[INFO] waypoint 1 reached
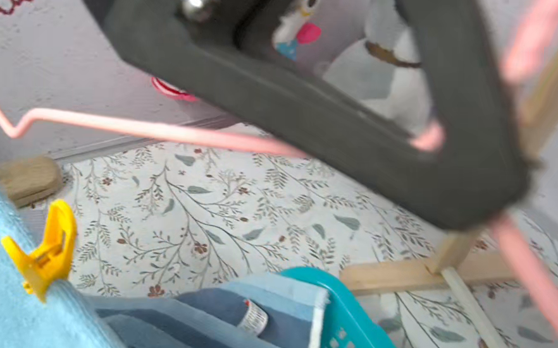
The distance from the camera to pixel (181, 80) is 0.089 meters.
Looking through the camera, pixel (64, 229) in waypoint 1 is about 0.141 meters away.
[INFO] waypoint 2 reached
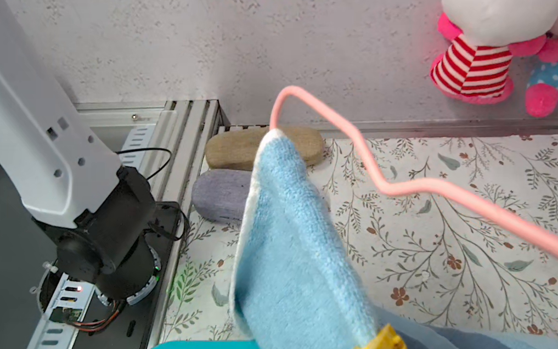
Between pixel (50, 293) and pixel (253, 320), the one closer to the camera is pixel (253, 320).
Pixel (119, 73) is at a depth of 0.610 meters.
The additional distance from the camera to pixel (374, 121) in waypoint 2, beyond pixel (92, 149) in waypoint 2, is 0.347 meters.
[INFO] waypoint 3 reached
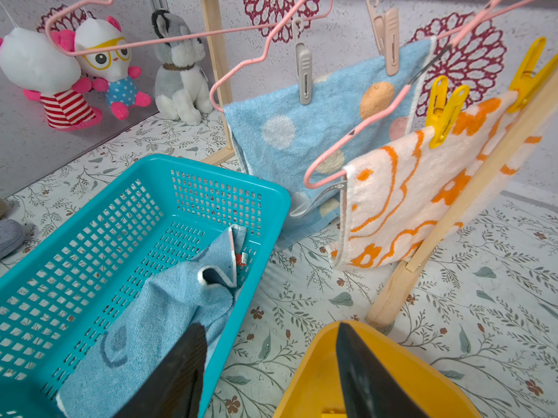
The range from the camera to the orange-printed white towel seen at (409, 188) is 0.252 meters.
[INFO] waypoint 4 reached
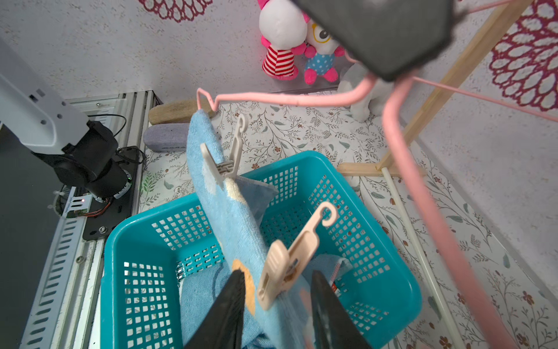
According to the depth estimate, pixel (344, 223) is 0.335 meters from the camera.
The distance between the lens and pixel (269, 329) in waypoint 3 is 0.314 meters.
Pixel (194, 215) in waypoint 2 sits 0.476 meters from the camera.
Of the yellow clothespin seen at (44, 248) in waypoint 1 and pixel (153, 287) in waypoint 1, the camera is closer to the yellow clothespin seen at (44, 248) in waypoint 1.
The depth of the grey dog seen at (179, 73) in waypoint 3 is 0.578 meters.
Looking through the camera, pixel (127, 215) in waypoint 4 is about 0.378 meters away.
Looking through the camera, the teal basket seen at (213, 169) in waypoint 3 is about 0.358 meters away.
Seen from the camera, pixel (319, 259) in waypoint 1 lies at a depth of 0.505 meters.
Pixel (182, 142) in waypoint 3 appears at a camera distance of 0.591 meters.
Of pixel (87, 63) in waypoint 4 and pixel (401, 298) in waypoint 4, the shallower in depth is pixel (401, 298) in waypoint 4.
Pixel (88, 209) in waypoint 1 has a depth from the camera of 0.498 meters.
